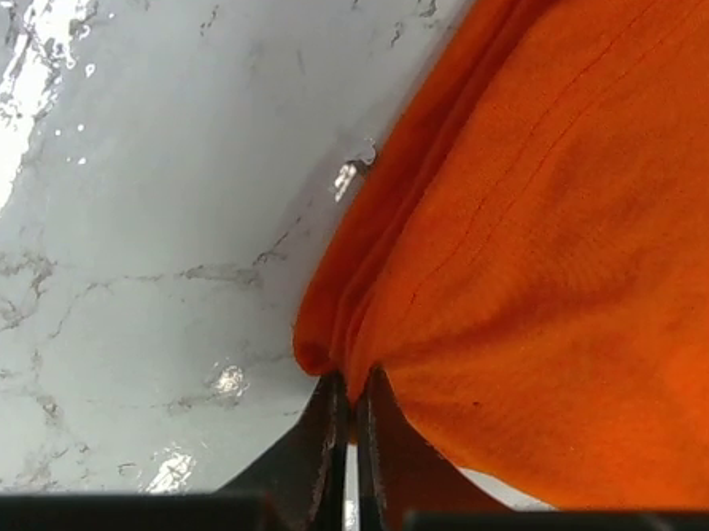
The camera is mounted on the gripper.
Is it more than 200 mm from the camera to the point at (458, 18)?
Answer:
no
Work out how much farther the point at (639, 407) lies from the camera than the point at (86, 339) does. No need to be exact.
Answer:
My estimate is 34 mm.
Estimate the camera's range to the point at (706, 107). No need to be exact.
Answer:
Roughly 132 mm.
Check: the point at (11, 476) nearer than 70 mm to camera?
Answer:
no
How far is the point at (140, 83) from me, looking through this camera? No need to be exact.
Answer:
Depth: 113 mm.
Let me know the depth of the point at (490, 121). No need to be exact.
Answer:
Around 123 mm.
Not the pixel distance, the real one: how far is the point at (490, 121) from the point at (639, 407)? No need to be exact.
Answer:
They're about 95 mm apart.
